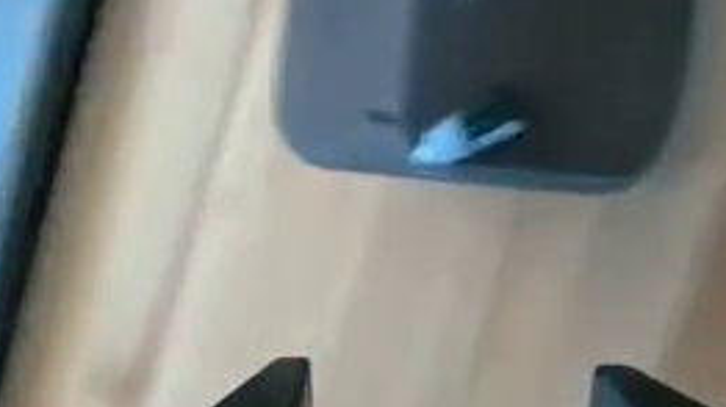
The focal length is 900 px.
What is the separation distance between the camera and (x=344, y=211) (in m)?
0.396

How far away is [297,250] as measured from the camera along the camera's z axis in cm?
40.6

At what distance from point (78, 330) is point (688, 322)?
0.994 feet

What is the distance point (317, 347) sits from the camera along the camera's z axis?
1.307 ft

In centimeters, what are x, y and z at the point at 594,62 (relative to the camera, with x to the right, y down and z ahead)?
(8.9, -5.4, 34.7)

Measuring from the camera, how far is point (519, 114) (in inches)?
14.17

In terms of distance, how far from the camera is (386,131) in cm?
38.8

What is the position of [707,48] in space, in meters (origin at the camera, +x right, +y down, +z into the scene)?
(0.127, -0.057, 0.329)

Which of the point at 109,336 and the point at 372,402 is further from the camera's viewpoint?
the point at 109,336

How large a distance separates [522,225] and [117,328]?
21.7 centimetres

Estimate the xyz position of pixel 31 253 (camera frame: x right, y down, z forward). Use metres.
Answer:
(-0.177, 0.027, 0.483)

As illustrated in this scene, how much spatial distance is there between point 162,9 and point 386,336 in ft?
0.652

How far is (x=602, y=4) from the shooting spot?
13.67 inches

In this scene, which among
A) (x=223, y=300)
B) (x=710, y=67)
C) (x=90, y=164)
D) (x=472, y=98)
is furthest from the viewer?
(x=90, y=164)

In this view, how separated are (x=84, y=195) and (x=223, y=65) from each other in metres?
0.106

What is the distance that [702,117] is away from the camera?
0.328 metres

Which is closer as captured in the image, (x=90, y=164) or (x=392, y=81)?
(x=392, y=81)

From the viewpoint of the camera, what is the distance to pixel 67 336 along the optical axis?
1.539 feet

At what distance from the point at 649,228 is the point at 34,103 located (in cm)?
31.3

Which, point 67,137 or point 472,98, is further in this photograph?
point 67,137

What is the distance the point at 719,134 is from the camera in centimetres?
32.5

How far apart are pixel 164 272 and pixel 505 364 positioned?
0.585 feet

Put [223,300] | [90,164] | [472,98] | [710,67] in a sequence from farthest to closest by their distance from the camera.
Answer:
[90,164] > [223,300] > [472,98] > [710,67]
